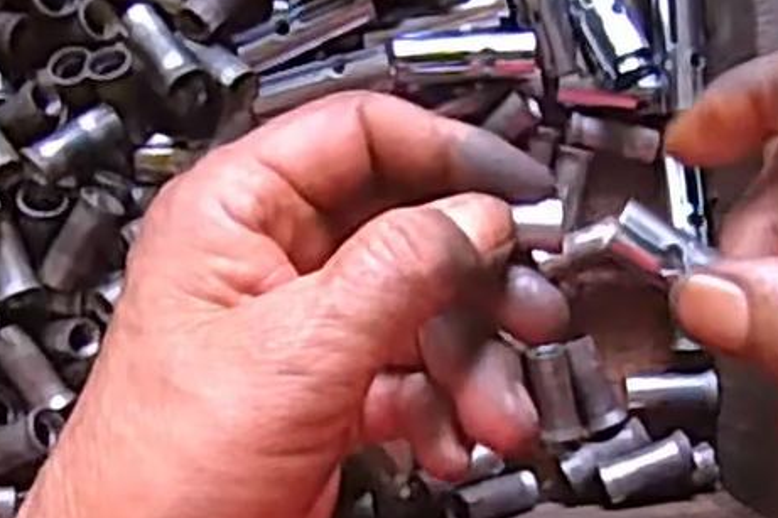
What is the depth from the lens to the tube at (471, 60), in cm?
30.8
